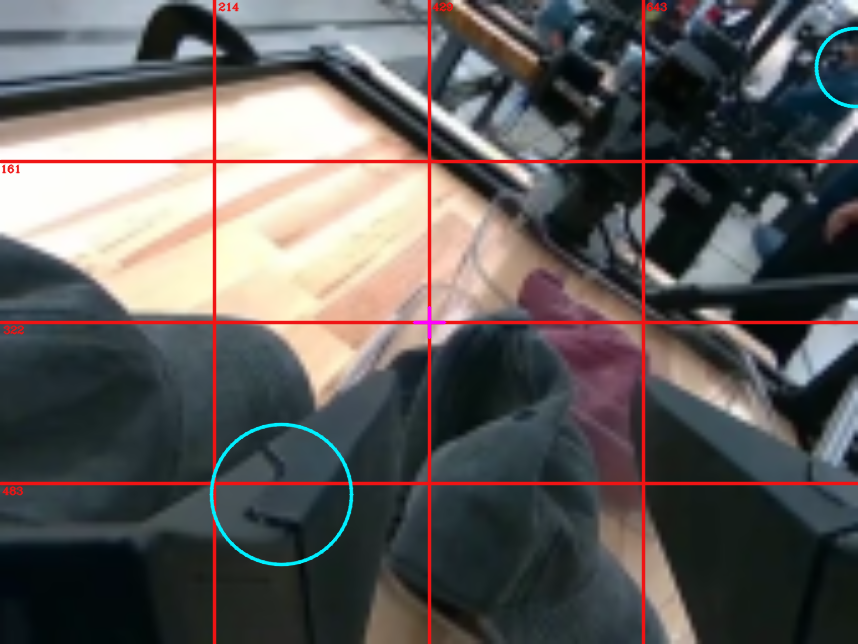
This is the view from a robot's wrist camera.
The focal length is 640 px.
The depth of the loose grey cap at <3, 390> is 9in.
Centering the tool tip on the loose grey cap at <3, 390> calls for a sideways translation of 7in to the left.
